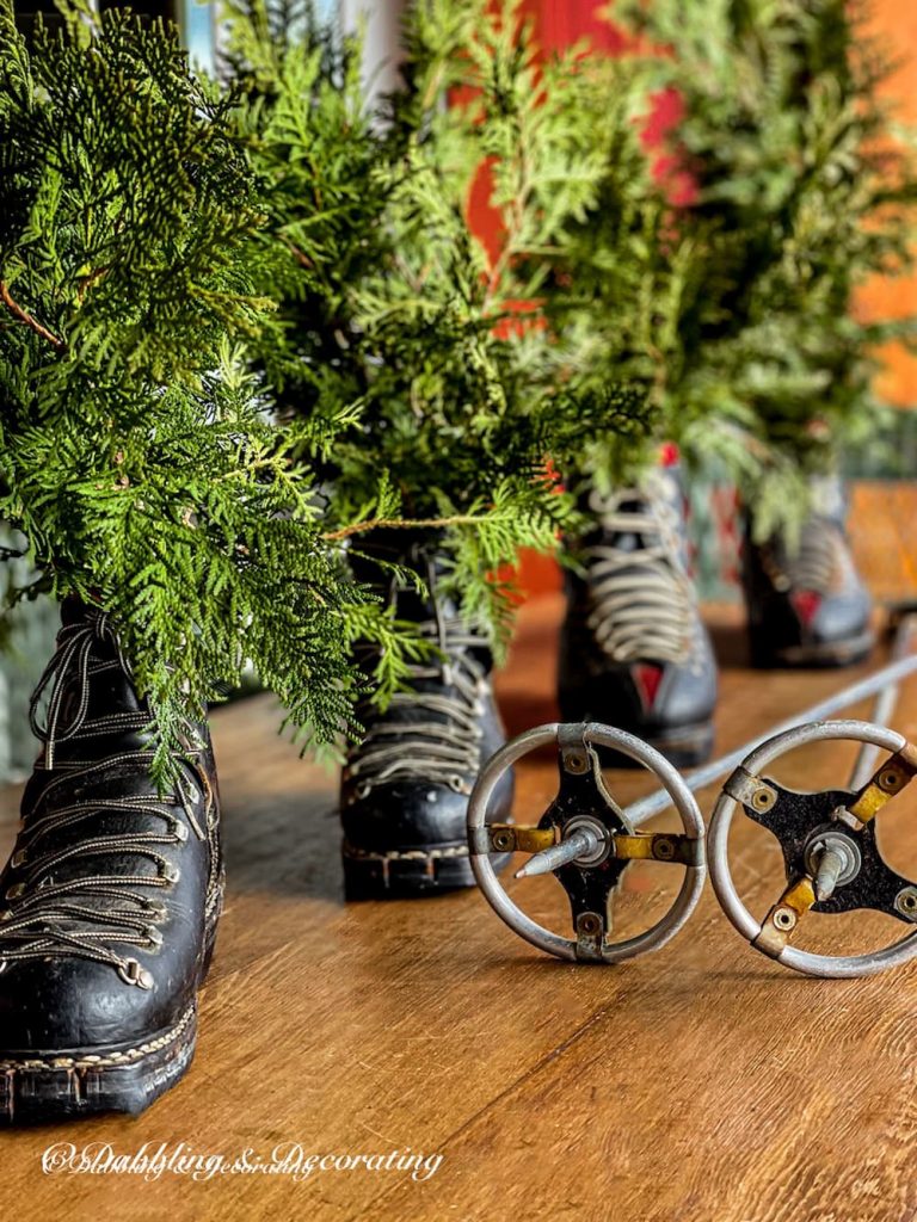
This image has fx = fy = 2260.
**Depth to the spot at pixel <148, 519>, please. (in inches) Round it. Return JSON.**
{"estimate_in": 44}

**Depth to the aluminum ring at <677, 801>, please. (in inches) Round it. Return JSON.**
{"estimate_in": 47}

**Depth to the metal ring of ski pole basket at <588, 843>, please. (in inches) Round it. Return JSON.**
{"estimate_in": 48}

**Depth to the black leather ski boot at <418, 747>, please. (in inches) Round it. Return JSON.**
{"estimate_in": 54}

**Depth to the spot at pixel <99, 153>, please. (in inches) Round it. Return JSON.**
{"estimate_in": 44}

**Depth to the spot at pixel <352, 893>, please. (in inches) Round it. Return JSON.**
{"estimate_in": 54}

